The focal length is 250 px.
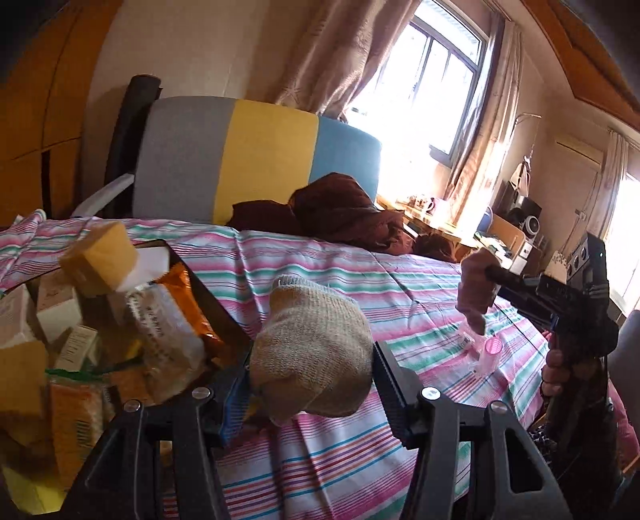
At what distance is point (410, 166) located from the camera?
4.364 feet

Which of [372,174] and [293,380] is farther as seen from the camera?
[372,174]

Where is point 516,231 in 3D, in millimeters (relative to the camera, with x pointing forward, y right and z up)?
(1694, 1883, 450)

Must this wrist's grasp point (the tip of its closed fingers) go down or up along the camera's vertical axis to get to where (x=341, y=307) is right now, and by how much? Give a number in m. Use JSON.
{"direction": "up", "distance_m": 0.021}

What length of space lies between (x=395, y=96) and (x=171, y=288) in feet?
5.51

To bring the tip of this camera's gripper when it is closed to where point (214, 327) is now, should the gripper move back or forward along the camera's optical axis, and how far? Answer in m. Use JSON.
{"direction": "forward", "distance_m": 0.073}

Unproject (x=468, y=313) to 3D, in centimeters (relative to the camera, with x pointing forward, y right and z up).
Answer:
(20.8, 15.2, -3.3)

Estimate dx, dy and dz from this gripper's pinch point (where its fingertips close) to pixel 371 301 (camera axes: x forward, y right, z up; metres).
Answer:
(0.287, 0.098, -0.003)

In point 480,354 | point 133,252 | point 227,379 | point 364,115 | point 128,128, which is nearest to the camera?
point 227,379

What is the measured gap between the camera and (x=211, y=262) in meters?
0.37

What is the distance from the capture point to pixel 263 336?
0.329 feet

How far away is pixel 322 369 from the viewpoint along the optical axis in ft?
0.30

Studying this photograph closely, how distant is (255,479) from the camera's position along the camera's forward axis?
0.14 meters

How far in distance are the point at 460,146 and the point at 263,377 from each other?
2019 millimetres

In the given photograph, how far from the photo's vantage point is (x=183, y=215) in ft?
2.90

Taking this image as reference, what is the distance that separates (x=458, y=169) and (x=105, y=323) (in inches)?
79.90

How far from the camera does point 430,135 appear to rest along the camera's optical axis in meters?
1.39

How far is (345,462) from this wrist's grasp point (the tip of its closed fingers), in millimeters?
132

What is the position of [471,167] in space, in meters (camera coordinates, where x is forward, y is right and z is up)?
(1.427, 1.177, 0.840)

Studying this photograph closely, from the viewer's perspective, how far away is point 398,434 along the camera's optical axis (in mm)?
68

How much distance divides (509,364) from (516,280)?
0.32 metres

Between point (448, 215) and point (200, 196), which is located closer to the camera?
point (200, 196)

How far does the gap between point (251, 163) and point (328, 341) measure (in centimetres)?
97.6

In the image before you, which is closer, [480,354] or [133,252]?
[133,252]

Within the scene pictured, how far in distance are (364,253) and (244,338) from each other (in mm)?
436

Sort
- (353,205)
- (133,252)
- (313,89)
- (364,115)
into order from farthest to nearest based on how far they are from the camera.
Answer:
(364,115), (313,89), (353,205), (133,252)

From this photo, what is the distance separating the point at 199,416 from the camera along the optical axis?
0.204ft
